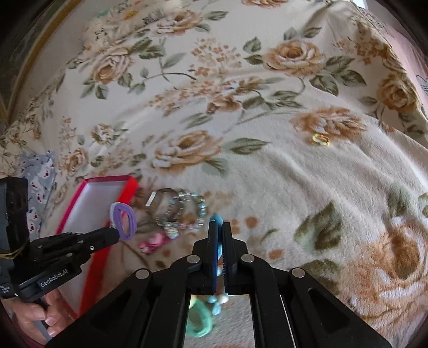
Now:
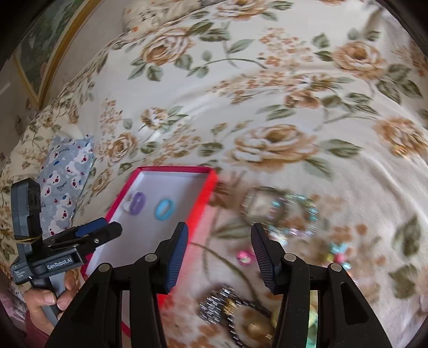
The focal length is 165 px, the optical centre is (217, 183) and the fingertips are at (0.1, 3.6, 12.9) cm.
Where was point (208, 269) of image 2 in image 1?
[124, 259]
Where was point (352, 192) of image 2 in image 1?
[244, 186]
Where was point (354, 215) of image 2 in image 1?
[244, 208]
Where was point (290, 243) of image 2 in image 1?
[181, 235]
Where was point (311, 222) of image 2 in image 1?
[200, 216]
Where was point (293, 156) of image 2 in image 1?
[196, 159]
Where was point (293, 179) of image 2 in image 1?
[190, 179]
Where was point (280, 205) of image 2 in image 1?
[175, 203]
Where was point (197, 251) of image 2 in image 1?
[118, 246]
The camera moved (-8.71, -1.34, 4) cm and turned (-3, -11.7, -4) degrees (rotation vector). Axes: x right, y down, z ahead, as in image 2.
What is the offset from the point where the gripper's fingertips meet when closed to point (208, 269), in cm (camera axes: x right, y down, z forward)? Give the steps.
Same point in image 1: (124, 259)
Lens distortion: too large to triangulate
Estimated depth ~ 17.7 cm
Right of the camera ~ -1.0 cm
Down from the camera ~ 10.1 cm
From the fingertips = (right, down, depth) - fingertips = (-1.0, 10.1, 17.7) - (0.1, 3.6, 12.9) = (-1.1, 6.5, 4.8) cm
Between the fingers? no
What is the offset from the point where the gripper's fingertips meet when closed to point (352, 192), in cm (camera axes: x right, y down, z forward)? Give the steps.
Same point in image 1: (244, 186)
Lens distortion: too large to triangulate
Estimated depth ~ 14.7 cm
Right of the camera ~ 16.0 cm
Down from the camera ~ 1.0 cm
From the fingertips = (right, down, depth) - fingertips = (16.0, 1.0, 14.7) - (0.1, 3.6, 12.9) = (15.9, -2.6, 1.8) cm
Between the fingers? no
